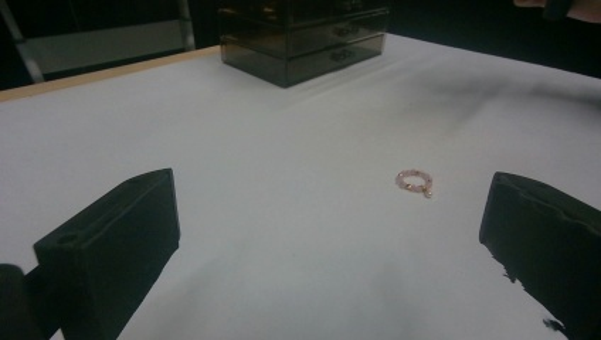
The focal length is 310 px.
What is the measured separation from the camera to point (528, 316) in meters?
0.158

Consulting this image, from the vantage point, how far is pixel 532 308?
16.2 centimetres

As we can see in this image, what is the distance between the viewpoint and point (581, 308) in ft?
0.203

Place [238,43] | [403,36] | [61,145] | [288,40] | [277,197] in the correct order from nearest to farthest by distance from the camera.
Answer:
[277,197] < [61,145] < [288,40] < [238,43] < [403,36]

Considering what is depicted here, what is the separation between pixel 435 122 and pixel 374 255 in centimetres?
20.3

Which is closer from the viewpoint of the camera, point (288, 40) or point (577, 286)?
point (577, 286)

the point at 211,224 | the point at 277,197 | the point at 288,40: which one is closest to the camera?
the point at 211,224

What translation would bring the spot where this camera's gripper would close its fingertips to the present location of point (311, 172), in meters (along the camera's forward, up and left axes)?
(0.136, 0.006, 0.001)

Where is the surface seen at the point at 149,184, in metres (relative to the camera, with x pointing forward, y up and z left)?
(0.077, -0.004, 0.038)

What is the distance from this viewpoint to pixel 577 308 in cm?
6.2

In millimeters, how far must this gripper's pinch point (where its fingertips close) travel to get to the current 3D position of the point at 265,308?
80

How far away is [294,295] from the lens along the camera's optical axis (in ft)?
0.532

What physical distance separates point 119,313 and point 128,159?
21.9cm

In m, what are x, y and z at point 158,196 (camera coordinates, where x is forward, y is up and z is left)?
(0.078, -0.007, 0.036)

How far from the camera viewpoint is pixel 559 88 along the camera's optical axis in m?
0.428

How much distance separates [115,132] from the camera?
0.286 metres

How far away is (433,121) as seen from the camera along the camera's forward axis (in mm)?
331

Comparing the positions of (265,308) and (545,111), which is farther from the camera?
(545,111)

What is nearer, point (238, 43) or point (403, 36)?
point (238, 43)

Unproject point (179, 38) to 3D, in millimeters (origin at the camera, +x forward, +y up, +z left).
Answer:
(1713, 736, 679)

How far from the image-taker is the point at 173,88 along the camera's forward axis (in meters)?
0.373

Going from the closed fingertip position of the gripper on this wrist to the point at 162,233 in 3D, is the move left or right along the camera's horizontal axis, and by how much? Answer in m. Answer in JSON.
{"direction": "left", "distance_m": 0.045}

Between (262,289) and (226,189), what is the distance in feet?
0.289

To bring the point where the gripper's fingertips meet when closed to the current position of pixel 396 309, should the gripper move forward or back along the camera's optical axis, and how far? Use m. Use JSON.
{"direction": "forward", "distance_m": 0.045}

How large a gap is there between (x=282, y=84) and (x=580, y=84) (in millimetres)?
435

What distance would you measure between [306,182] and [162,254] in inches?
6.49

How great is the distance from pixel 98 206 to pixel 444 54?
1.955 feet
